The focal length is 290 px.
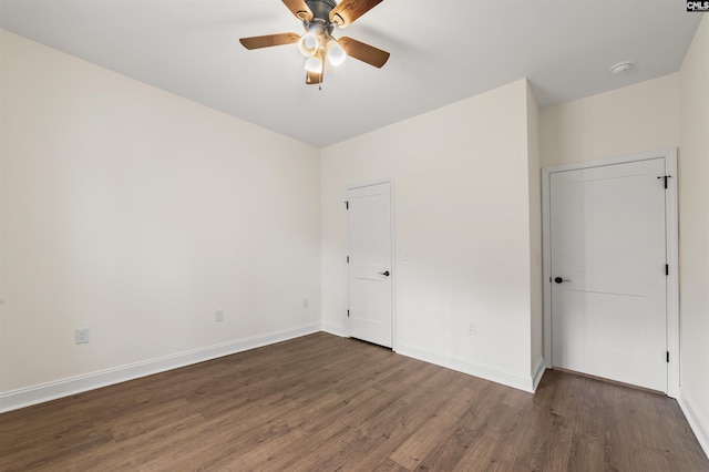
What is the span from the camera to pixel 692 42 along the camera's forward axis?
6.88 feet

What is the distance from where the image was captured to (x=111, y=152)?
2670mm

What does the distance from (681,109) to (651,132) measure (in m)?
0.23

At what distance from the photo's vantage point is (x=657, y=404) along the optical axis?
234cm

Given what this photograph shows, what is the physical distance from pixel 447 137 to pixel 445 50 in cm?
102

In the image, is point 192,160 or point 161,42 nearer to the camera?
point 161,42

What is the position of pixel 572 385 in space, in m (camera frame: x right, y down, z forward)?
(2.02, 1.38, 2.69)

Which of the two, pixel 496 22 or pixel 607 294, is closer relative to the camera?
pixel 496 22

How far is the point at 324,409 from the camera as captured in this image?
229 cm

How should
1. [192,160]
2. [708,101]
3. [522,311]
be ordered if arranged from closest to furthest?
[708,101] < [522,311] < [192,160]

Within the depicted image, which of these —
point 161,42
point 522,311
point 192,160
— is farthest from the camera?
point 192,160

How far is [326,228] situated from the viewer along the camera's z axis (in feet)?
14.8

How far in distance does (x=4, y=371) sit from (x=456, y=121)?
4.43 m

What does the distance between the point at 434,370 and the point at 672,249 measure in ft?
7.70

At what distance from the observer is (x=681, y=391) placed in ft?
7.70

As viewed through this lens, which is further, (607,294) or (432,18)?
(607,294)

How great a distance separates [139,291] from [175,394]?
1.03 m

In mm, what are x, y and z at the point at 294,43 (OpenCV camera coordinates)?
(-422, -1344, 2025)

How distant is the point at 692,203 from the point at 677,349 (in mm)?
1264

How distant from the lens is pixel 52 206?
7.80 ft

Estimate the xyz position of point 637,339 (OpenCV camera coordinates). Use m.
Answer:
(2.57, 0.94, 2.63)

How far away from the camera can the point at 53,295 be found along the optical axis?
2371 mm

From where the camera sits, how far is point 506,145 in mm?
2744
